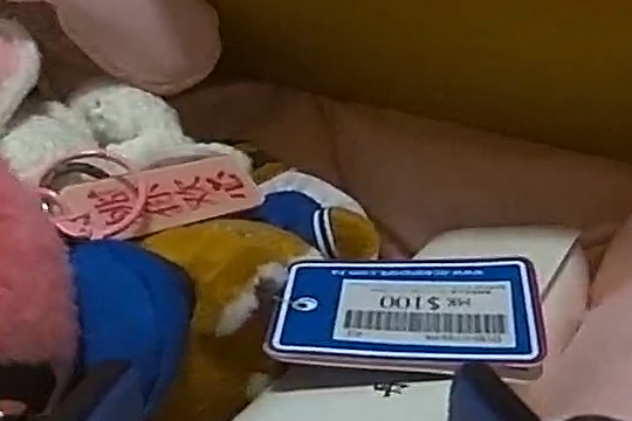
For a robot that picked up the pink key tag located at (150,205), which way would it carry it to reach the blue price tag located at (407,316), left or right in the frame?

right

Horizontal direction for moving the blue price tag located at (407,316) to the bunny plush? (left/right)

left

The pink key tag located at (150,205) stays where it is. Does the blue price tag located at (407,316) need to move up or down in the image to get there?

up

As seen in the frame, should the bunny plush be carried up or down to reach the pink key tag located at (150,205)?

down

